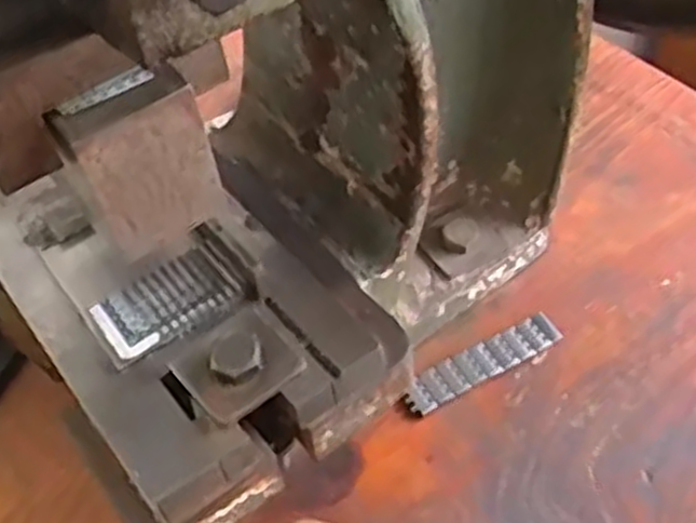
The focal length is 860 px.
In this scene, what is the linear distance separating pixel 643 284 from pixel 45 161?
1.056 ft

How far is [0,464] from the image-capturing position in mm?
427

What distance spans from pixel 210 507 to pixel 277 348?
63 mm

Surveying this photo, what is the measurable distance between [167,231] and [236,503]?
10.7 cm

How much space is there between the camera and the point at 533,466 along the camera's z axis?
0.40 m

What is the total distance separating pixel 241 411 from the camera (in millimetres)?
317

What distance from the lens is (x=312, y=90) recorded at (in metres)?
0.40

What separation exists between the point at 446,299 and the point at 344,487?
0.11 m

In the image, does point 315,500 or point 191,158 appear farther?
point 315,500

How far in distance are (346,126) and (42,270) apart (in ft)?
0.48

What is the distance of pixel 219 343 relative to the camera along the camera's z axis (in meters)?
0.33

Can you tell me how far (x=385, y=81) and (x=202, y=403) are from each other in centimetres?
14.3

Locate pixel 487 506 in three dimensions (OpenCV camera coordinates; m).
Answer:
(0.063, 0.111, 0.386)

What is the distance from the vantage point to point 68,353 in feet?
1.12

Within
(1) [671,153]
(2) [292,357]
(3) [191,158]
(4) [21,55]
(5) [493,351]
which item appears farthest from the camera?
(1) [671,153]

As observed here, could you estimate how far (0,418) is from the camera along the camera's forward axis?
442mm

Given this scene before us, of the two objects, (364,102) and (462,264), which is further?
(462,264)

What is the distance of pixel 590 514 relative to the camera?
0.38 meters

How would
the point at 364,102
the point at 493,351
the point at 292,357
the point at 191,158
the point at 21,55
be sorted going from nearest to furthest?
1. the point at 21,55
2. the point at 191,158
3. the point at 292,357
4. the point at 364,102
5. the point at 493,351

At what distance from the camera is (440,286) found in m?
0.44

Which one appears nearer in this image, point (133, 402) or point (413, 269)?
point (133, 402)

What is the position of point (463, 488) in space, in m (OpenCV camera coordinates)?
(0.053, 0.105, 0.393)

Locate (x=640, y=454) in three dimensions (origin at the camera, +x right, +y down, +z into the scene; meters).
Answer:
(0.137, 0.090, 0.396)
